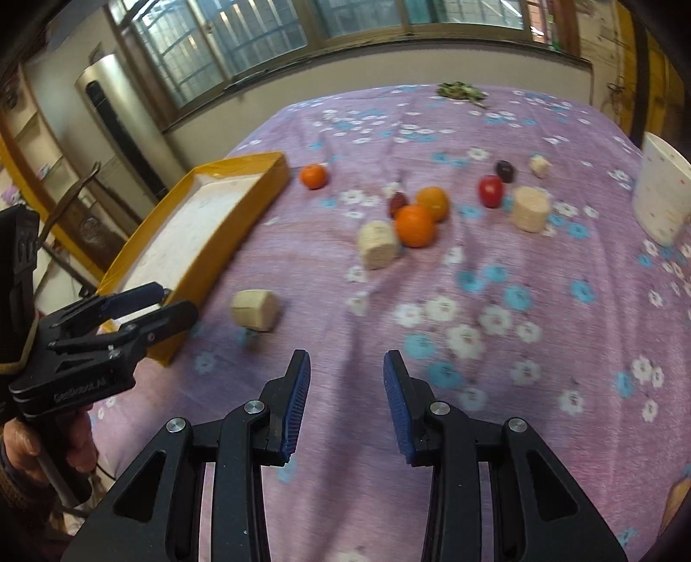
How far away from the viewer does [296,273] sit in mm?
240

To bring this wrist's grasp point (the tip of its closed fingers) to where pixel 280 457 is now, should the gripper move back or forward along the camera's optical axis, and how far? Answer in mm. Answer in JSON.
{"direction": "back", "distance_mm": 65}

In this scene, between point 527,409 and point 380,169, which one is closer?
point 527,409

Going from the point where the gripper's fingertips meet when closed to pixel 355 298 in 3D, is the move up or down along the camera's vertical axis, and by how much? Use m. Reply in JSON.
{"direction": "up", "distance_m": 0.029}

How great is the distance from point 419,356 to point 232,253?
232mm

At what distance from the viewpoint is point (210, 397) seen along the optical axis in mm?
189

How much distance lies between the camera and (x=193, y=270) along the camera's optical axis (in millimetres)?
236

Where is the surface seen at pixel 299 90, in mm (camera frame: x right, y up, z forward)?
(-232, 1060, 1118)

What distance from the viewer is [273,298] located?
0.683ft

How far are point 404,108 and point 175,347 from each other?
54.2 centimetres

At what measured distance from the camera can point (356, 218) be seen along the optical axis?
257 millimetres

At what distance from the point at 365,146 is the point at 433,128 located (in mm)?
117

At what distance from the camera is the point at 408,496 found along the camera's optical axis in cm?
11.5

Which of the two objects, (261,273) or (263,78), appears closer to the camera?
(261,273)

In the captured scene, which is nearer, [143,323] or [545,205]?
[143,323]

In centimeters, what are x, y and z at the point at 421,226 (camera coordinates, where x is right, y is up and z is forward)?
(6.1, 4.9, 19.7)

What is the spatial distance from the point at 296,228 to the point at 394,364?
20.9 cm

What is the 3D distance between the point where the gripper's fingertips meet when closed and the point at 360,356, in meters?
0.050

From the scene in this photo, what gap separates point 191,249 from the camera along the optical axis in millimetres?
322

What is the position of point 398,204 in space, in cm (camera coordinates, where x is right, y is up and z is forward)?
(5.2, 7.9, 23.7)

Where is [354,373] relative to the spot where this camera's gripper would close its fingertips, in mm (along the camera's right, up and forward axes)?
(6, -20, 42)

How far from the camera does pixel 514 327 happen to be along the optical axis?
155mm

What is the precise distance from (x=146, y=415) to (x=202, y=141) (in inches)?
77.42

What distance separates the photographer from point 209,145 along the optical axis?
1.541 m

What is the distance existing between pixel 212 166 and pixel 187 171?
75.18 inches

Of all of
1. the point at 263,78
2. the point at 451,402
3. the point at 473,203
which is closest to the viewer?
the point at 451,402

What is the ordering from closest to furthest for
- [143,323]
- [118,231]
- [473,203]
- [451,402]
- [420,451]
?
[420,451] → [143,323] → [451,402] → [473,203] → [118,231]
